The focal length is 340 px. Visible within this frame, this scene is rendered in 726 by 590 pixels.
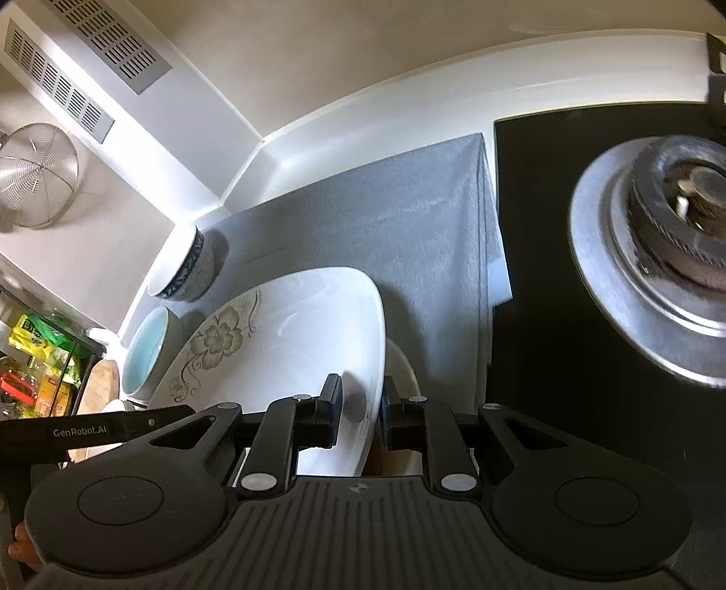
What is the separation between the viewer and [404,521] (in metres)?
0.048

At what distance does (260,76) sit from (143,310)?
16.00 inches

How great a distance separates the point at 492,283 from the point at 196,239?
367 mm

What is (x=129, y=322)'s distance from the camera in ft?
1.475

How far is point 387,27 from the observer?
30.6 cm

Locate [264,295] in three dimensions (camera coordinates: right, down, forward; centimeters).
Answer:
(-6.5, -0.8, 22.5)

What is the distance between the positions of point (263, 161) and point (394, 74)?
25.5 cm

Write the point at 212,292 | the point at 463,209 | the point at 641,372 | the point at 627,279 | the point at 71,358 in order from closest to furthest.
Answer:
the point at 641,372
the point at 627,279
the point at 463,209
the point at 212,292
the point at 71,358

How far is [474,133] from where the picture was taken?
0.310 metres

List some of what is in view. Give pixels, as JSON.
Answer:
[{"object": "gas burner", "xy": [667, 236]}]

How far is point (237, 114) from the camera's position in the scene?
1.518 feet

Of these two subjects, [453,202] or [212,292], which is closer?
[453,202]

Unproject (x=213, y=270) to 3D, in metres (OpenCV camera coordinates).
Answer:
(-0.206, -0.053, 0.445)

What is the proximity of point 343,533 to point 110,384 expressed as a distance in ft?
2.046

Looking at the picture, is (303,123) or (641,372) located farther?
(303,123)

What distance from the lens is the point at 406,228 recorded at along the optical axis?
27.9 centimetres

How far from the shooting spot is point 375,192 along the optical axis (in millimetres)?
331

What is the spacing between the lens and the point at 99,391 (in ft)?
1.612
